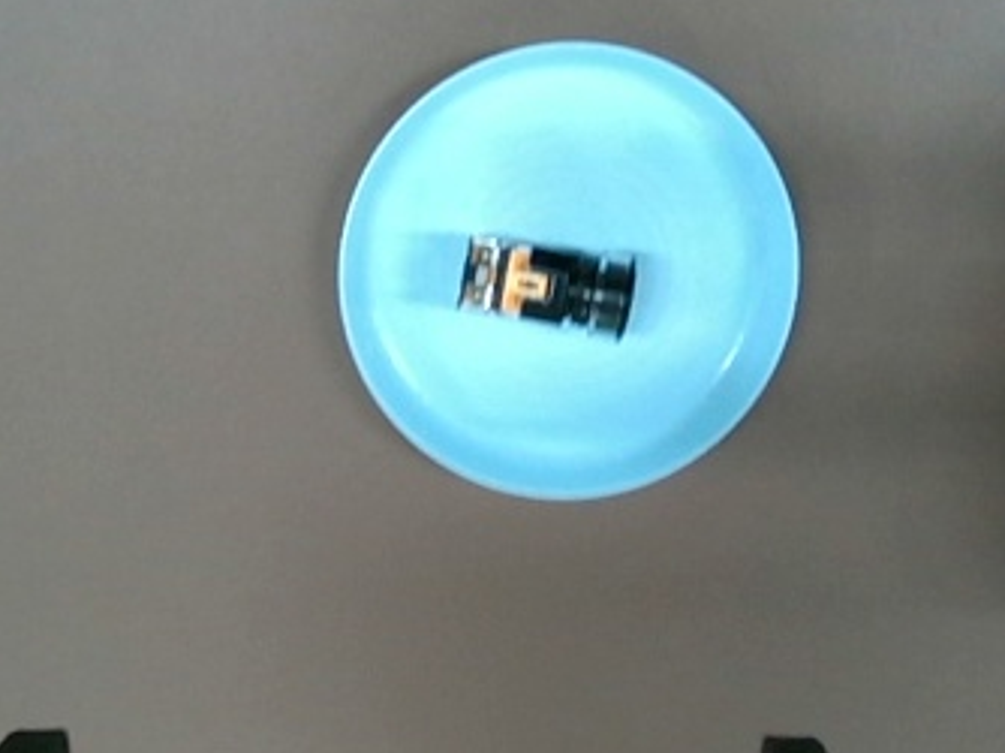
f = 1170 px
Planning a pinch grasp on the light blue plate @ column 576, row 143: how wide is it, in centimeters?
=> 18.6 centimeters.
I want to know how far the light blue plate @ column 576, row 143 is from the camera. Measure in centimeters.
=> 47.3 centimeters.
